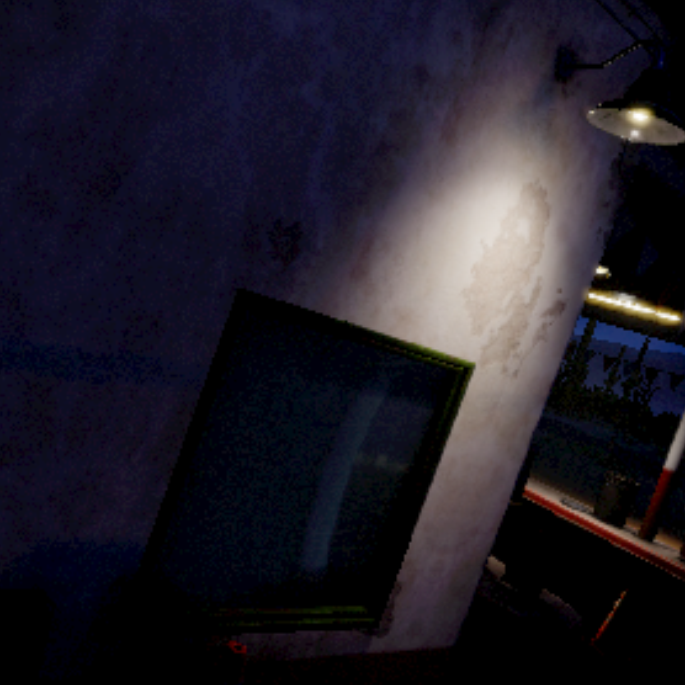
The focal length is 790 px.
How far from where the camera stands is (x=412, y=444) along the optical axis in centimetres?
447

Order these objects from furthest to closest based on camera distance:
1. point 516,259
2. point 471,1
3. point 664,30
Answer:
point 664,30 → point 516,259 → point 471,1

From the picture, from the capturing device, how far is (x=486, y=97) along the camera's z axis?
3.97m

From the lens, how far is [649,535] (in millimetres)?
15556

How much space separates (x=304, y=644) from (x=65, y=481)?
1851 mm

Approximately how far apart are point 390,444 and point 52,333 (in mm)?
2125

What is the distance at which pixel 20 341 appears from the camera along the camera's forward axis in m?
2.68

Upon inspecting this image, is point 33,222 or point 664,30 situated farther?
point 664,30

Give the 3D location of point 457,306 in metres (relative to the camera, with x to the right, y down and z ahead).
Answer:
(0.59, -0.20, 4.29)

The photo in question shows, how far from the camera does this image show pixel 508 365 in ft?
15.7

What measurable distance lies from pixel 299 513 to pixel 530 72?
2.54m

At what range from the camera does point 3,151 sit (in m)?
2.44

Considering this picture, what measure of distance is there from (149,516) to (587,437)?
1297 inches

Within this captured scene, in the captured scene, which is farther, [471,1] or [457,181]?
[457,181]

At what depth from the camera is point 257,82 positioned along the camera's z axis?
9.93ft

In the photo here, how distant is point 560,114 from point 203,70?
7.60 feet

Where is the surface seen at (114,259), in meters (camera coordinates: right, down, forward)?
(-0.85, -0.31, 2.83)

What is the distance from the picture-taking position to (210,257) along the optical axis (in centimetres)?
312

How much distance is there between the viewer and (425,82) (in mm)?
3649

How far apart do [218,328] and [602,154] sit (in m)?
2.76

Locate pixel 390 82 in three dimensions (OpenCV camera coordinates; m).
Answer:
(0.21, -1.17, 3.51)

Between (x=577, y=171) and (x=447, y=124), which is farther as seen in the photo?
(x=577, y=171)

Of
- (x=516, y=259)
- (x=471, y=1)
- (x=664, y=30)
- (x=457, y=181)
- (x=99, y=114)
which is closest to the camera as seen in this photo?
(x=99, y=114)
